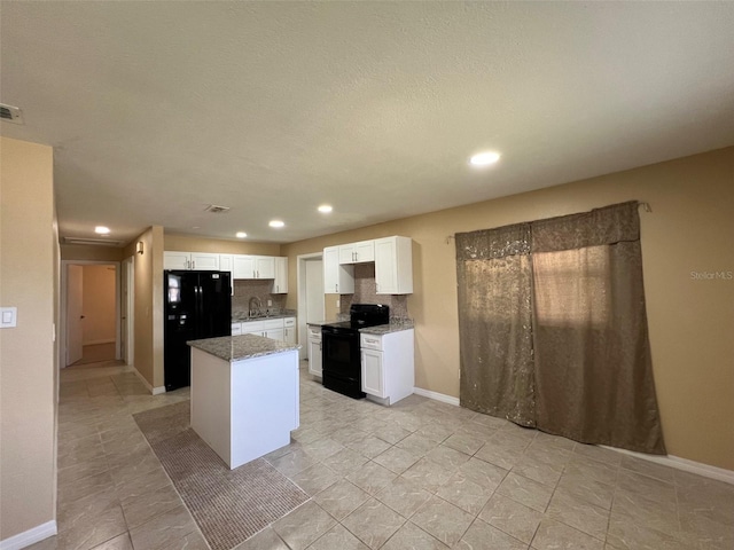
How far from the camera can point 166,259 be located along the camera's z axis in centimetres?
478

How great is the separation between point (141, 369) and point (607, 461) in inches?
249

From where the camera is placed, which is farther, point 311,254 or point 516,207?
point 311,254

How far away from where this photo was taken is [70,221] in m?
3.88

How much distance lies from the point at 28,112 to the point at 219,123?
923 mm

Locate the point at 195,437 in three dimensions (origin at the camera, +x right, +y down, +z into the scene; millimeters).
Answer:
(-1749, 1655, 2992)

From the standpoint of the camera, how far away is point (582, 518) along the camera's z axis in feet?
6.14

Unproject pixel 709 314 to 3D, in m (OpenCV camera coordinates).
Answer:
(2.59, 0.30, 2.22)

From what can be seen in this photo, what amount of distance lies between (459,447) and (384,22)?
3.11 metres

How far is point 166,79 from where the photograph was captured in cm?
131

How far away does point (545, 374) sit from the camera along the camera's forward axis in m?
2.94

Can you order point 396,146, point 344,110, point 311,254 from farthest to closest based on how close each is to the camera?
point 311,254
point 396,146
point 344,110

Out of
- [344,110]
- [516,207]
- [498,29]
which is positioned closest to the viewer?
[498,29]

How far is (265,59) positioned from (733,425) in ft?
12.4

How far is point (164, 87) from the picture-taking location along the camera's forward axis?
4.46 ft

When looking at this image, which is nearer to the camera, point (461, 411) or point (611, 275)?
point (611, 275)

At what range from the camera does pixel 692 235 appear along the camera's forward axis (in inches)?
90.0

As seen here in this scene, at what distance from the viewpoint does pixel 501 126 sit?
5.84 ft

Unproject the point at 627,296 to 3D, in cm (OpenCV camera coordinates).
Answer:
(225, 18, 253)

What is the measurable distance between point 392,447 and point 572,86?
2.95 meters

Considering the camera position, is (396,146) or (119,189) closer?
(396,146)

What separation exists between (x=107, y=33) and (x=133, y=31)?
3.9 inches

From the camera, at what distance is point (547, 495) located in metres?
2.08
